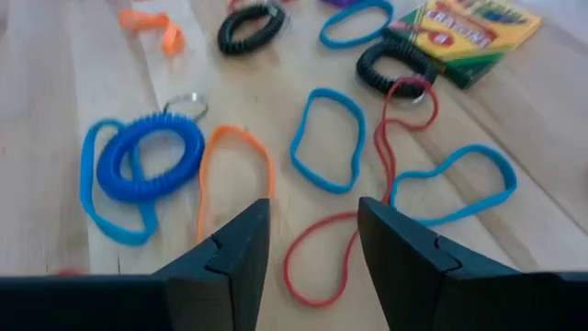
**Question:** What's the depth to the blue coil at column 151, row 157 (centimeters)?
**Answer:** That's 16.3cm.

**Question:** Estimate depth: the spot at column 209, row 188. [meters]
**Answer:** Around 0.155m.

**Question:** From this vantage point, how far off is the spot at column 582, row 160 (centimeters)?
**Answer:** It's roughly 17.0cm from the lens.

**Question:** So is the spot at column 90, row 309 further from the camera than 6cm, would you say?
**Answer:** no

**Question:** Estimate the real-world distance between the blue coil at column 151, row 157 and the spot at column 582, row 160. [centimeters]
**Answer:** Best guess: 24.4cm.

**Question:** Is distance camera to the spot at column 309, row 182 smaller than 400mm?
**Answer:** yes

